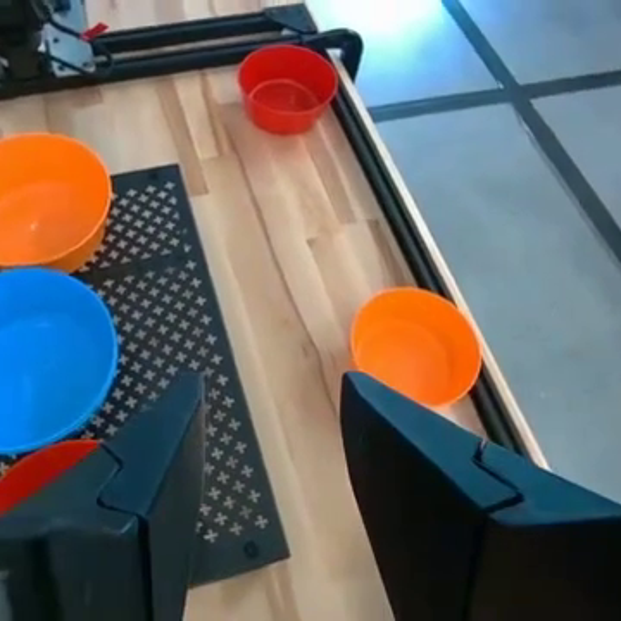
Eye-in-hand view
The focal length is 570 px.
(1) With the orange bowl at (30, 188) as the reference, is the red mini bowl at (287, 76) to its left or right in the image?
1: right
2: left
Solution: 1
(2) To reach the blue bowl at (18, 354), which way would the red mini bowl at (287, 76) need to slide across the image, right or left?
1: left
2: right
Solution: 1
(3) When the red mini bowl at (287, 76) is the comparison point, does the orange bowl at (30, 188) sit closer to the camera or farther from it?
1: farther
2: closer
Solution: 2
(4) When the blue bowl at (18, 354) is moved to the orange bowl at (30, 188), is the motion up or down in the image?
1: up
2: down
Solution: 1
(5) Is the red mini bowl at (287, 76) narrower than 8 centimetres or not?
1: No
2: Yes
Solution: 1
